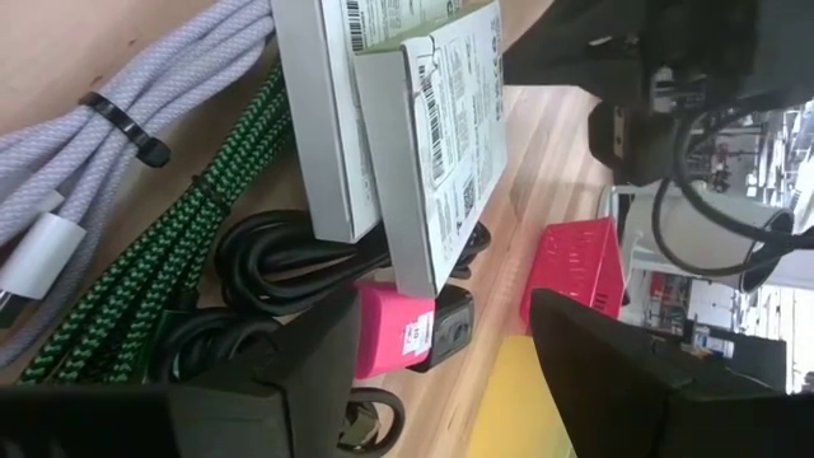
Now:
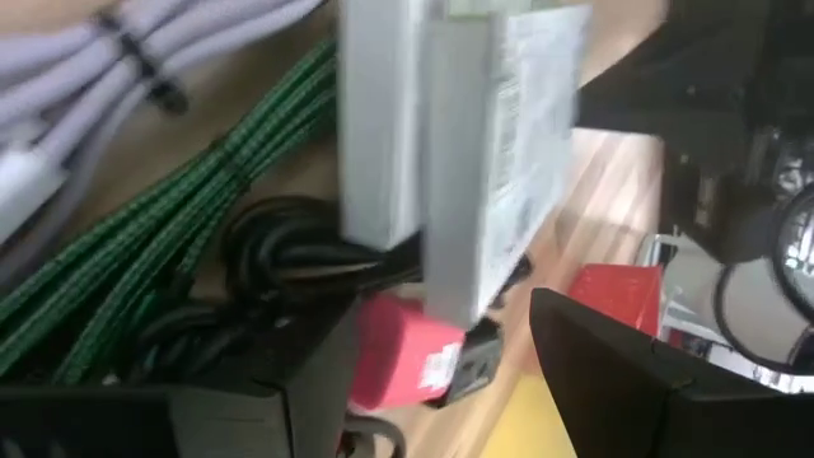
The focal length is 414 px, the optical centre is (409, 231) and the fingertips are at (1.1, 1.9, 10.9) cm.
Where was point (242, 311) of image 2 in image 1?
[245, 310]
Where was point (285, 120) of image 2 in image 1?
[251, 149]
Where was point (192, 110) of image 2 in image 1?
[175, 156]
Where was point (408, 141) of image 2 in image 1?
[357, 152]
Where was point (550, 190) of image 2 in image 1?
[491, 166]
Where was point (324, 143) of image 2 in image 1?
[287, 159]
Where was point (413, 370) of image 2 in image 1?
[395, 341]
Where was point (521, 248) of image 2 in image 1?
[472, 221]
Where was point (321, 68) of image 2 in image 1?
[271, 102]
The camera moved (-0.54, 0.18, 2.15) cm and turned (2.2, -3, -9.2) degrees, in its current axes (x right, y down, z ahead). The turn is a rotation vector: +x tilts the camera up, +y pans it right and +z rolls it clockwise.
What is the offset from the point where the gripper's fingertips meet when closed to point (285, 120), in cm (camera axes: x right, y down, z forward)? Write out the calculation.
Same point in image 1: (251, 149)
Lens distortion: small
Without the rotation = (251, 149) rotated by (-2.2, 3, 9.2) degrees = (290, 145)
Parallax in y = 145 - 120 = 25 px
Pixels from centre = 145 - 231 = -86 px
Depth = (focal length * move down - pixels from centre * move ahead) / parallax = (414 * 0.18 - (-86) * 2.15) / 25 = (74.52 - (-184.9)) / 25 = 259.42 / 25 = 10.4 cm
Right of the camera = (x - centre x) * depth / focal length = (285 - 409) * 10.4 / 414 = -3.1 cm
Down from the camera = (y - centre y) * depth / focal length = (120 - 231) * 10.4 / 414 = -2.8 cm
From the fingertips = (right, down, depth) - fingertips = (-3.1, -2.8, 10.4) - (1.1, 1.9, 10.9) = (-4.2, -4.7, -0.5) cm
Between the fingers? no
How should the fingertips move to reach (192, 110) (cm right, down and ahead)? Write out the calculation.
Same point in image 1: (175, 156)
Lens distortion: small
Without the rotation = (175, 156) rotated by (-2.2, 3, 9.2) degrees = (217, 141)
Parallax in y = 141 - 110 = 31 px
Pixels from centre = 141 - 231 = -90 px
Depth = (focal length * move down - pixels from centre * move ahead) / parallax = (414 * 0.18 - (-90) * 2.15) / 31 = (74.52 - (-193.5)) / 31 = 268.02 / 31 = 8.6 cm
Right of the camera = (x - centre x) * depth / focal length = (192 - 409) * 8.6 / 414 = -4.5 cm
Down from the camera = (y - centre y) * depth / focal length = (110 - 231) * 8.6 / 414 = -2.5 cm
From the fingertips = (right, down, depth) - fingertips = (-4.5, -2.5, 8.6) - (1.1, 1.9, 10.9) = (-5.6, -4.4, -2.3) cm
Between the fingers? no
